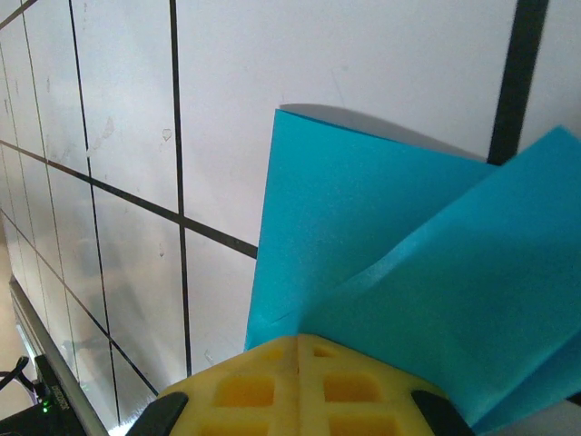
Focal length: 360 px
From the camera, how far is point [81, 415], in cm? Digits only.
31.5

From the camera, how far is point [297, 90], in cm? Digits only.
8.2

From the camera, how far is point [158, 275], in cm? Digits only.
15.5

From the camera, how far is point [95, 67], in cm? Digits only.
16.5

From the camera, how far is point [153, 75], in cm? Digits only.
12.7

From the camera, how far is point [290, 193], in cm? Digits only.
8.5

